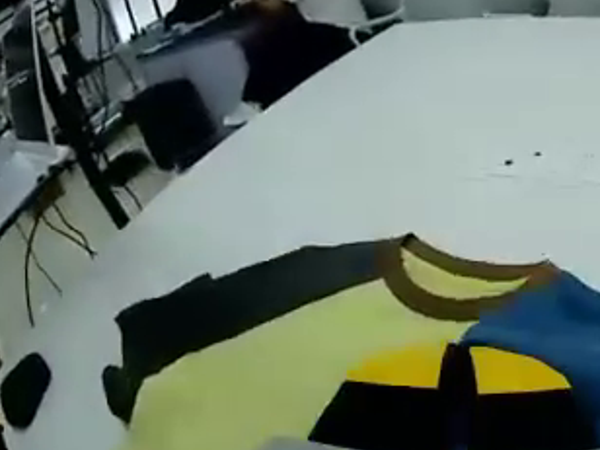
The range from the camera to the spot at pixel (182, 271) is 45.3 cm.
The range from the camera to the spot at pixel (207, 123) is 243.2 cm.
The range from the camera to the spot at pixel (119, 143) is 372.8 cm.
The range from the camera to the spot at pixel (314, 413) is 26.1 cm.
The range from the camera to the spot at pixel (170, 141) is 258.2 cm.
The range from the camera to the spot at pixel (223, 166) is 62.2 cm.
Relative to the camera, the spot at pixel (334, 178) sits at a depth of 48.3 cm.
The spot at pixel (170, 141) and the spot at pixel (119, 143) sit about 149.8 cm from each other.
